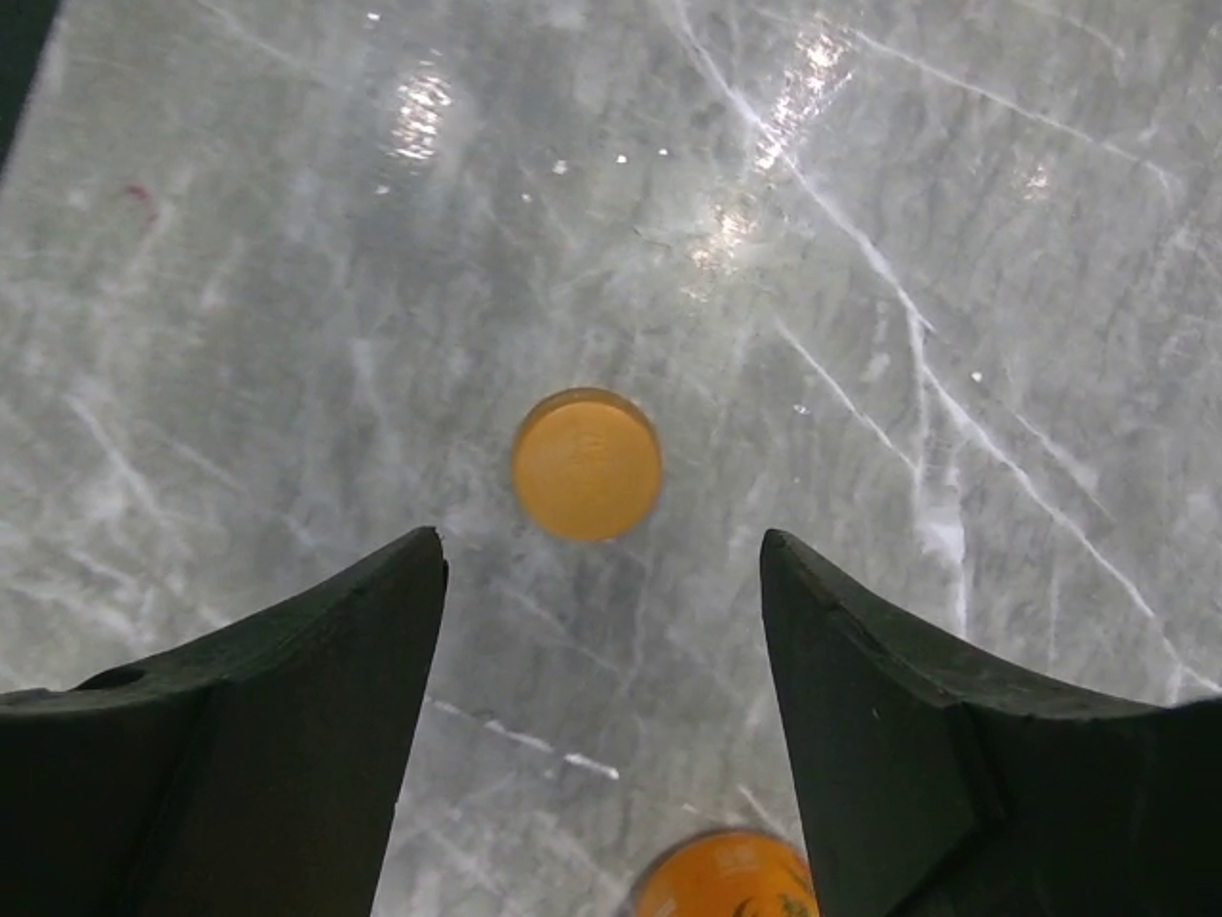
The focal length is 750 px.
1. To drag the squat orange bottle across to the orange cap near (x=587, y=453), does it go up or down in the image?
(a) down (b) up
(b) up
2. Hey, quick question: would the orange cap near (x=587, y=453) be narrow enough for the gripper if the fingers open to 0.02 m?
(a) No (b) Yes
(a) No
